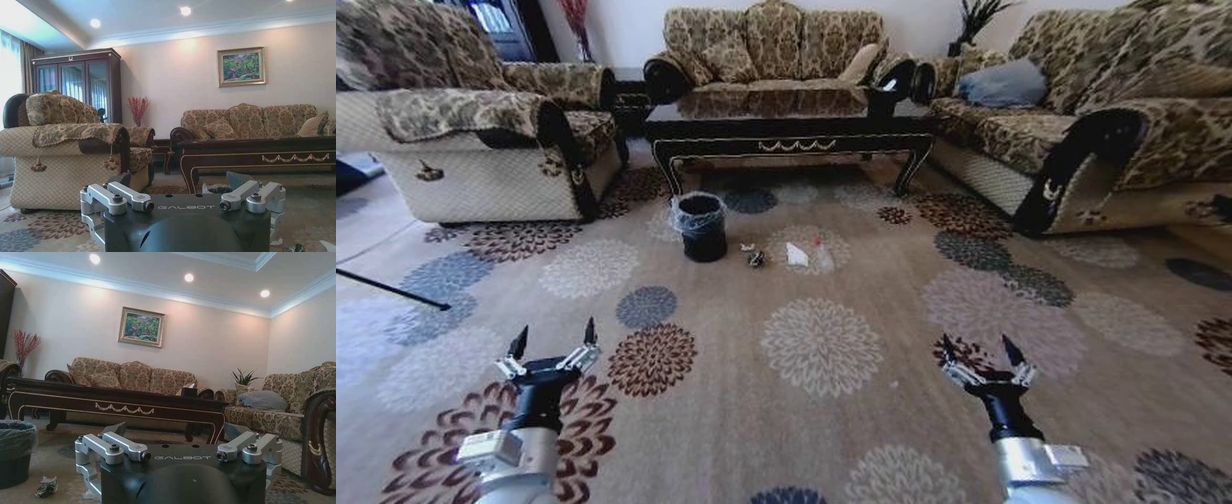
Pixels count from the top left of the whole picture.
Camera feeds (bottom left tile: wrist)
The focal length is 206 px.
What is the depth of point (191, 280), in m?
3.371
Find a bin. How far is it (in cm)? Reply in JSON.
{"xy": [14, 454], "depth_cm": 90.4}
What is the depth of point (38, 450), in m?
1.412
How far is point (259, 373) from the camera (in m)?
3.891
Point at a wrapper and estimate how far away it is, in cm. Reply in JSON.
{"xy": [46, 486], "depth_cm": 85.9}
